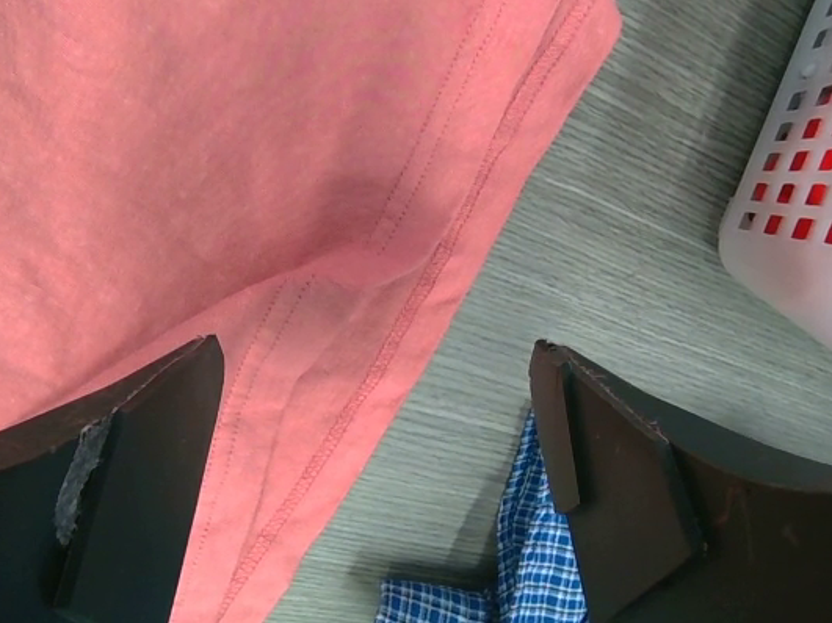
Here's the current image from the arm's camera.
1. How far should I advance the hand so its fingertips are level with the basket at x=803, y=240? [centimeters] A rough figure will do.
Approximately 4 cm.
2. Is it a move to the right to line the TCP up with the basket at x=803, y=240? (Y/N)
Y.
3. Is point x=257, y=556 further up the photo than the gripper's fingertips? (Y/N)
N.
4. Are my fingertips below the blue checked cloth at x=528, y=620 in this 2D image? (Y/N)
N.
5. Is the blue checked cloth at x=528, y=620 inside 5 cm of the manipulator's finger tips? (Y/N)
N.
